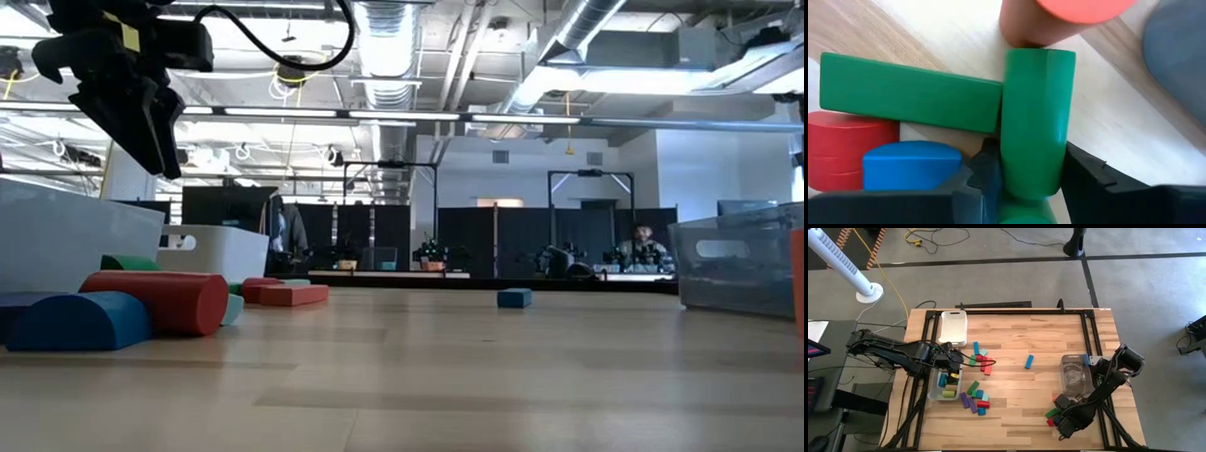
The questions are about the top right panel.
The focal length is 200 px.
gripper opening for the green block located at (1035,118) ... 2.8 centimetres
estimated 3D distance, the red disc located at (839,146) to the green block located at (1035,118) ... 8.1 centimetres
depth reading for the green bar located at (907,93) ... 8.4 centimetres
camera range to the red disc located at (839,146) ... 8.1 centimetres
